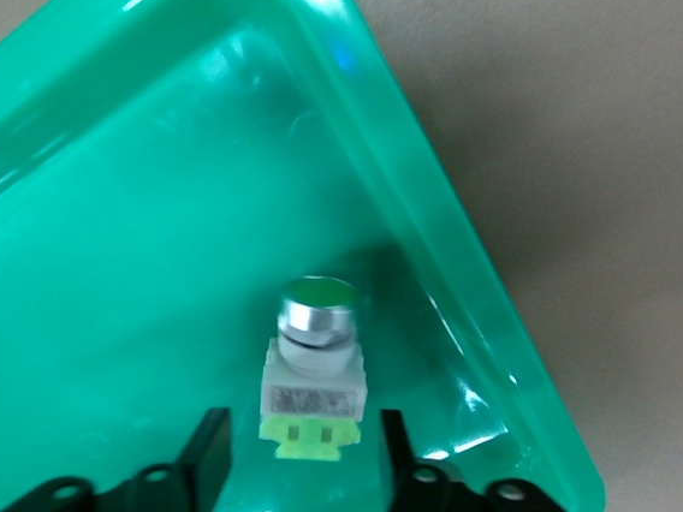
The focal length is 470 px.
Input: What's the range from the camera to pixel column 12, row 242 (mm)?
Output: Somewhere near 173 millimetres.
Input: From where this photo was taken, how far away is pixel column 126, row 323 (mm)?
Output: Roughly 188 millimetres from the viewpoint.
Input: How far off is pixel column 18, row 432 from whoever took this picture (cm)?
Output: Roughly 21.5 centimetres from the viewpoint.
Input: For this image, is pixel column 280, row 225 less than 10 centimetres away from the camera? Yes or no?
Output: no
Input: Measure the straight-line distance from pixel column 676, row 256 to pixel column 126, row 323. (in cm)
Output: ~21.3 centimetres
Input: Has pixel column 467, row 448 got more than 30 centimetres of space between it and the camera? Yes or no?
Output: no
